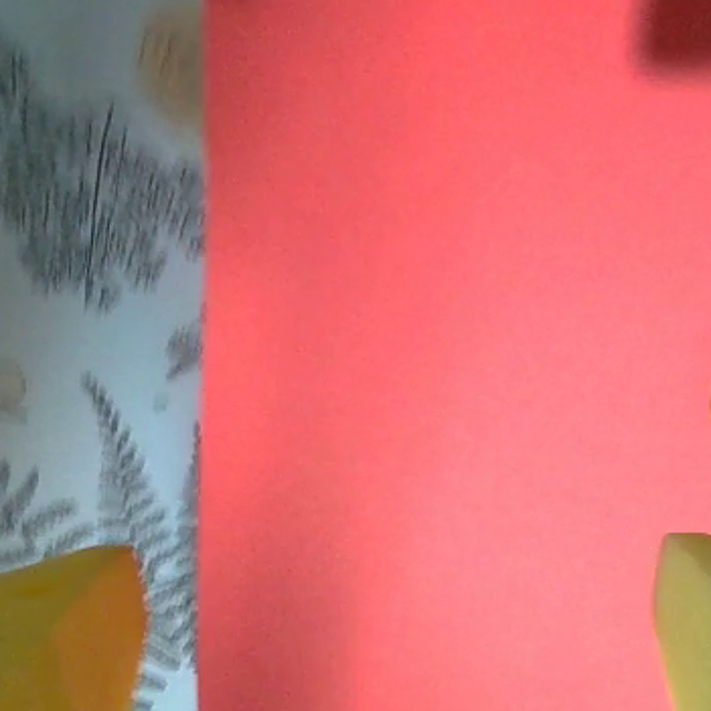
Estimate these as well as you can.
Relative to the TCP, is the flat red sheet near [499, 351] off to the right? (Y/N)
Y
